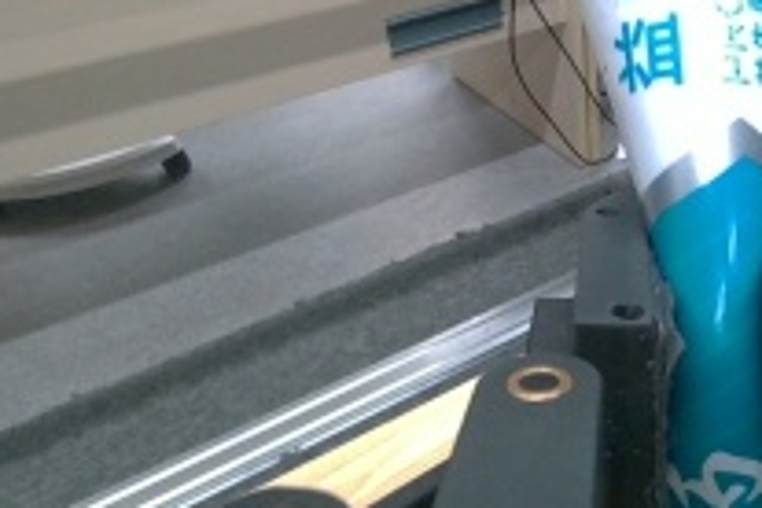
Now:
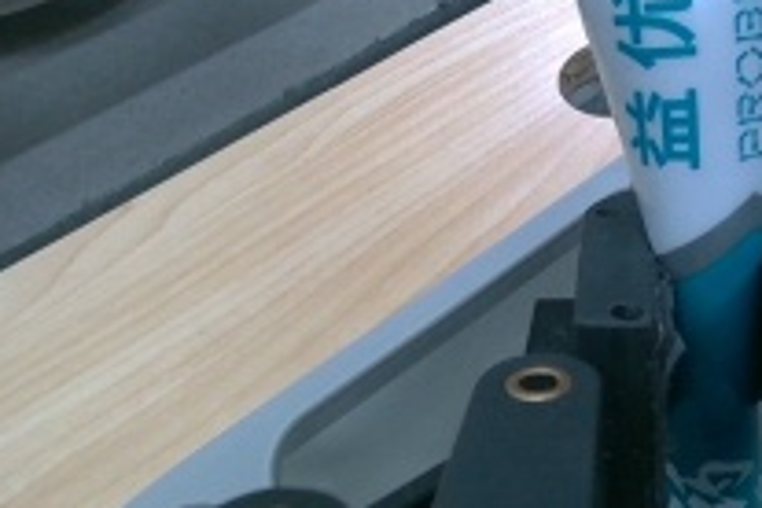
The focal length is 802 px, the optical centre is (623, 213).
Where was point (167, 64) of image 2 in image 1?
[186, 261]
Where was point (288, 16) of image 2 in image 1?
[312, 228]
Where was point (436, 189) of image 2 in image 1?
out of view
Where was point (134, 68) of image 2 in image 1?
[154, 261]
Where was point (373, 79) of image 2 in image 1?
[426, 415]
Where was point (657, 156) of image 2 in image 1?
moved
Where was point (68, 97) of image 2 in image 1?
[83, 283]
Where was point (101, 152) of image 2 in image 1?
[102, 344]
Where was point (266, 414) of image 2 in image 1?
out of view
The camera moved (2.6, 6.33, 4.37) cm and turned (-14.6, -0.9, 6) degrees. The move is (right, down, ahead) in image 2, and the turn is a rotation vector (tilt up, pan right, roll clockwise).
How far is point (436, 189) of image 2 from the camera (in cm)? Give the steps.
In image 1: out of view, so can't triangulate
Estimated depth ≈ 29.5 cm
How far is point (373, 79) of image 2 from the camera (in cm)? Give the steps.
In image 1: (426, 415)
Lens distortion: small
Corrected for the turn = (426, 415) rotated by (14.6, 0.9, -6) degrees = (456, 224)
Shift in y = 224 - 79 = 145 px
Pixels from centre = 224 - 213 = 11 px
Depth = (focal length × move down - pixels from centre × move ahead) / shift = (802 × 6.33 - 11 × 4.37) / 145 = (5076.66 - 48.07) / 145 = 5028.59 / 145 = 34.7 cm
